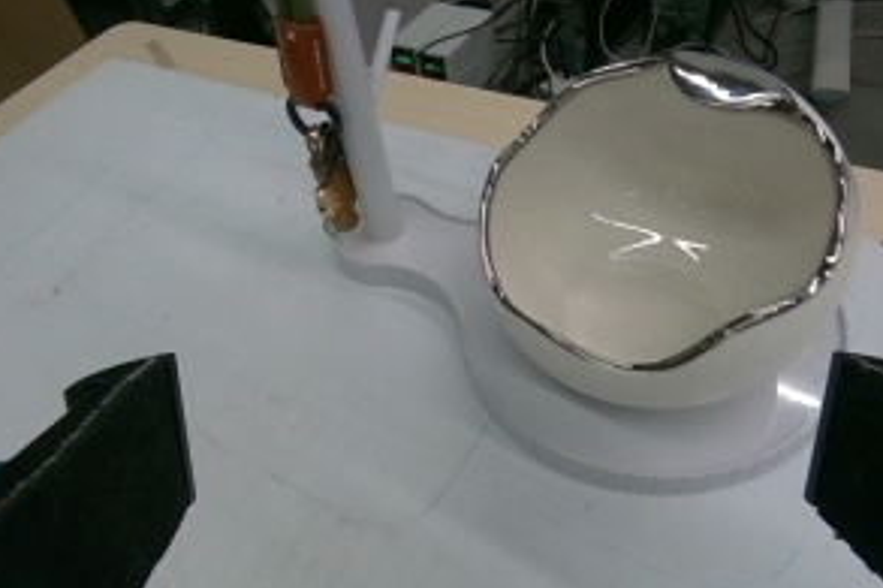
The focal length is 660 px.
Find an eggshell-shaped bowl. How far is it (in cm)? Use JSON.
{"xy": [670, 206], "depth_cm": 28.5}
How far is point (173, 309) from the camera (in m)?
0.37
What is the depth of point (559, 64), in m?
1.54
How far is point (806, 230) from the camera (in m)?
0.22
